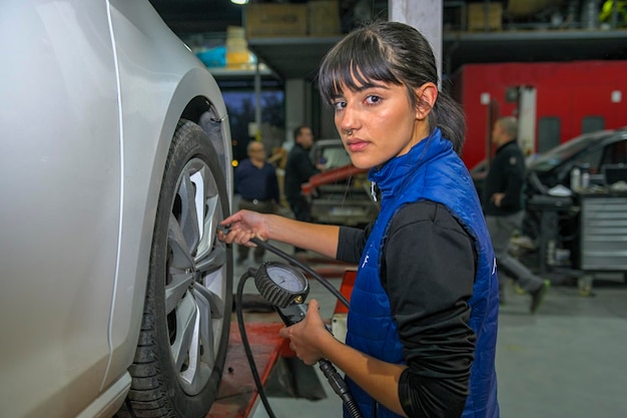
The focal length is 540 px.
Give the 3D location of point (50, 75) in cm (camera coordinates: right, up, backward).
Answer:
(-40, 20, -82)

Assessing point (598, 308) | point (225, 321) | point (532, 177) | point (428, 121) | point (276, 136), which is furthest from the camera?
point (276, 136)

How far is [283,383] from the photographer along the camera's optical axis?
271cm

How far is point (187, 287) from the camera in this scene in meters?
1.39

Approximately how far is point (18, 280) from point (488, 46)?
9659 mm

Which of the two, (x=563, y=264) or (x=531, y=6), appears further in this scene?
(x=531, y=6)

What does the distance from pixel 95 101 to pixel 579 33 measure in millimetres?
9387

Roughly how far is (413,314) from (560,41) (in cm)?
957

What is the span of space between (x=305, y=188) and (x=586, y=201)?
275cm

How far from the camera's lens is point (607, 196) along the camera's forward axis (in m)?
4.67

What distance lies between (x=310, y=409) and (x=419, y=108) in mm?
2081

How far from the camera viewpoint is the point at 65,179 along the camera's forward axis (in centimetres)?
84

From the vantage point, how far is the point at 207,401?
144 cm

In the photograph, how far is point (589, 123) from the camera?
8219 mm

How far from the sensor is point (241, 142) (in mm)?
11359

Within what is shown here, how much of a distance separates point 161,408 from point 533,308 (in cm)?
374

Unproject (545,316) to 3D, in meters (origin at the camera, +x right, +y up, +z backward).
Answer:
(1.82, -0.84, -4.20)

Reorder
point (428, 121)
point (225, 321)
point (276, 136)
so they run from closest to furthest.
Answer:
point (428, 121)
point (225, 321)
point (276, 136)

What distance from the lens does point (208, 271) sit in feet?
5.38

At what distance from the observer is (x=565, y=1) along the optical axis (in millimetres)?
8898

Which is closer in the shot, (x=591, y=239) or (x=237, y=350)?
(x=237, y=350)

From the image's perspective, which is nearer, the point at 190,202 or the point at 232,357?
the point at 190,202

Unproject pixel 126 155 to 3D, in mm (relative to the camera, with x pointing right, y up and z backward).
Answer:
(-349, 99, -1001)
